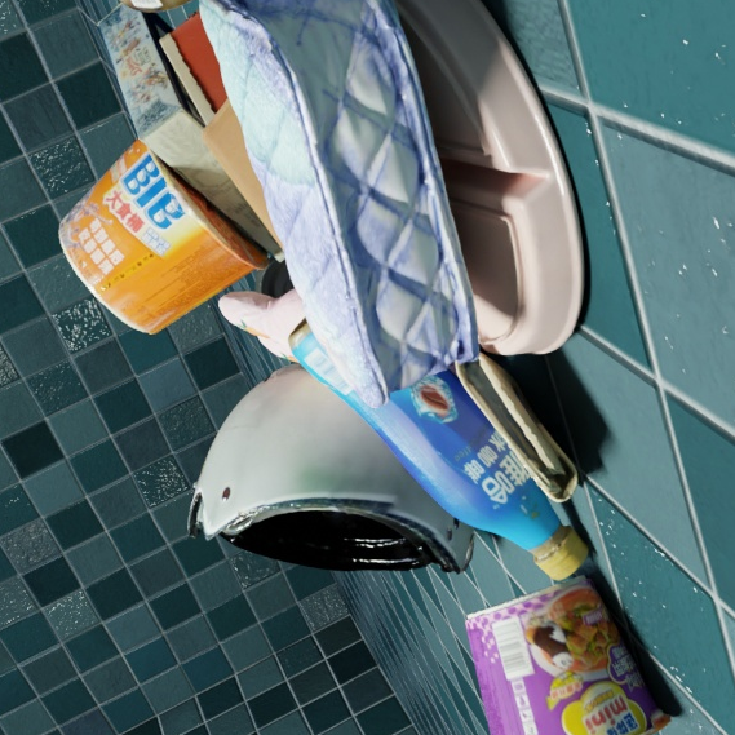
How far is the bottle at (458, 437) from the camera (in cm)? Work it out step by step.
Edge pixels: (307, 327), (560, 579)
Physical span ≈ 21.2 cm
Span in pixels = √((560 − 307)² + (579 − 327)²) = 357 px
Focal length ≈ 1190 px
Distance from the camera = focal length × physical span / span in pixels = 1190 × 21.2 / 357 = 70.7 cm
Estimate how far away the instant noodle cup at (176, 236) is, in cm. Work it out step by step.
Edge pixels: (97, 181), (221, 293)
Physical span ≈ 13.6 cm
Span in pixels = √((221 − 97)² + (293 − 181)²) = 167 px
Distance from the camera = focal length × physical span / span in pixels = 1190 × 13.6 / 167 = 96.9 cm
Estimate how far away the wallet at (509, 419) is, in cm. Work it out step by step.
Edge pixels: (471, 361), (572, 497)
Physical span ≈ 9.1 cm
Span in pixels = √((572 − 471)² + (497 − 361)²) = 169 px
Distance from the camera = focal length × physical span / span in pixels = 1190 × 9.1 / 169 = 64.1 cm
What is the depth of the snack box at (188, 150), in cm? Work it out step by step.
Edge pixels: (136, 10), (268, 255)
Physical span ≈ 23.0 cm
Span in pixels = √((268 − 136)² + (255 − 10)²) = 278 px
Distance from the camera = focal length × physical span / span in pixels = 1190 × 23.0 / 278 = 98.5 cm
